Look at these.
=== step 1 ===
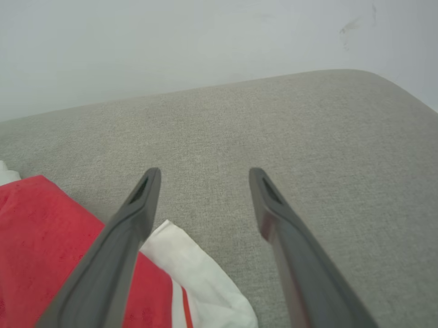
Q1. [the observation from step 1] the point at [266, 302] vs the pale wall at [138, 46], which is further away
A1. The pale wall at [138, 46].

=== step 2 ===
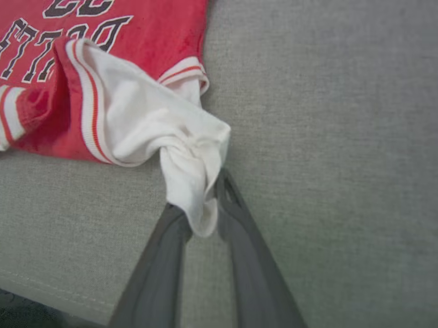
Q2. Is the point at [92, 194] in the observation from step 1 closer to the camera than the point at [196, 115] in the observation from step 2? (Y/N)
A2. N.

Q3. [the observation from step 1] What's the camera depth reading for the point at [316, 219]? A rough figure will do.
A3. About 21 cm.

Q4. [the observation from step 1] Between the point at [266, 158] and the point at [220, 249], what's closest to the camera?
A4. The point at [220, 249].

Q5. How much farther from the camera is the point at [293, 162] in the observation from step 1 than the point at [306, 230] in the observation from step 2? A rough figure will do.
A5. 14 cm.

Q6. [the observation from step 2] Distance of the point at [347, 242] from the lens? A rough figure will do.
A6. About 11 cm.

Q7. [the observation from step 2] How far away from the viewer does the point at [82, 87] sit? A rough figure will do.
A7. About 11 cm.

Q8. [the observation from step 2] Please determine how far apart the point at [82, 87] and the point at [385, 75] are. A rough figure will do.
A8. About 17 cm.

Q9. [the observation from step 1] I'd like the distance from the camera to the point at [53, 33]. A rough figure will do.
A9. About 48 cm.

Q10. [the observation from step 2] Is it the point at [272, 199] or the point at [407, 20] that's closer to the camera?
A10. The point at [272, 199].

